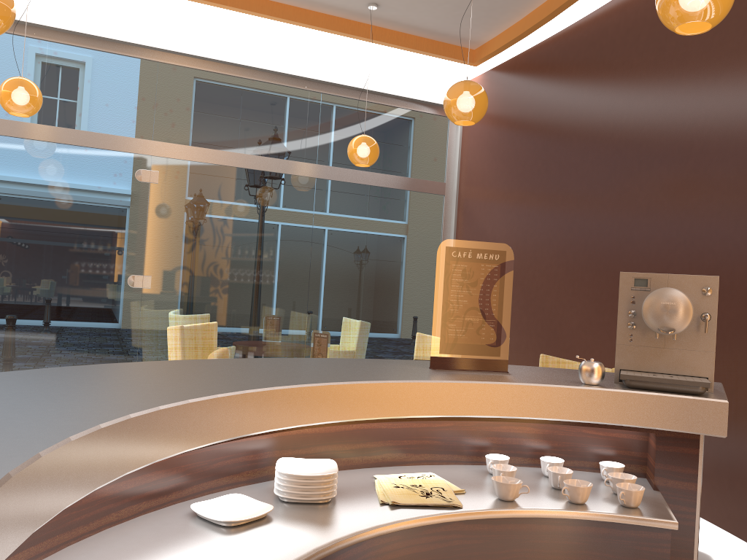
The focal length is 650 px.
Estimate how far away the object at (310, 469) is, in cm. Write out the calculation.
Edges: (275, 467), (338, 470)
Actual span ~ 15.4 cm
Span in the image = sqrt((338 - 275)**2 + (470 - 467)**2) = 63 px
Distance from the camera = focal length * actual span / span in the image = 650 * 15.4 / 63 = 158.9 cm
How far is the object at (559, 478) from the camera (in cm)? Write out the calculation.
Edges: (547, 471), (573, 471)
Actual span ~ 7.2 cm
Span in the image = 573 - 547 = 26 px
Distance from the camera = focal length * actual span / span in the image = 650 * 7.2 / 26 = 180.0 cm
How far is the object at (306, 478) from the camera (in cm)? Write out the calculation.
Edges: (274, 478), (337, 479)
Actual span ~ 15.3 cm
Span in the image = sqrt((337 - 274)**2 + (479 - 478)**2) = 63 px
Distance from the camera = focal length * actual span / span in the image = 650 * 15.3 / 63 = 157.9 cm
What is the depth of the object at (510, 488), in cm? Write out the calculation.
Edges: (493, 486), (529, 490)
Actual span ~ 9.4 cm
Span in the image = sqrt((529 - 493)**2 + (490 - 486)**2) = 36 px
Distance from the camera = focal length * actual span / span in the image = 650 * 9.4 / 36 = 169.7 cm
